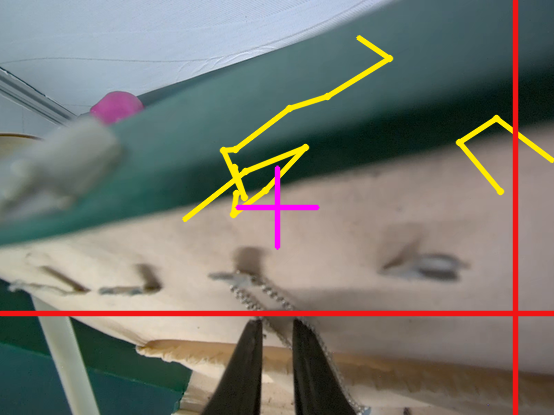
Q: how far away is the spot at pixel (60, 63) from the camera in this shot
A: ~42.1 cm.
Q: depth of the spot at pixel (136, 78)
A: ~43.7 cm.
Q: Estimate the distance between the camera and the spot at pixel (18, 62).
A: ~42.8 cm.
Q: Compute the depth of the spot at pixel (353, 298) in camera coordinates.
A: ~8.4 cm.
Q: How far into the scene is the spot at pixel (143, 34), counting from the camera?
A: ~36.1 cm.
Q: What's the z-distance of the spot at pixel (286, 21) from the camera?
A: ~33.0 cm.
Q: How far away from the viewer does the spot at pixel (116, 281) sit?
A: ~10.4 cm.
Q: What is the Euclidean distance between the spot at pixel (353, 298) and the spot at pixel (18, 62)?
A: ~68.5 cm.
